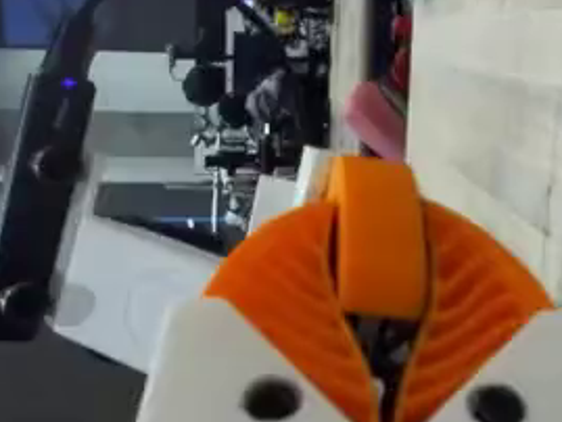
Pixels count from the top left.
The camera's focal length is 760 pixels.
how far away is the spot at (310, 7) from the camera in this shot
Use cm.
The z-distance from the camera to the spot at (310, 7) is 266.0 cm.
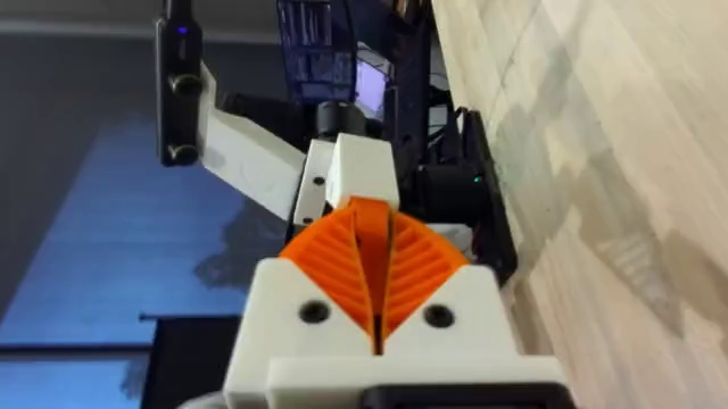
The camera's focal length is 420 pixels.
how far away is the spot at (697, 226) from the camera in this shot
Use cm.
The z-distance from the camera to the spot at (697, 226) is 18.0 cm.
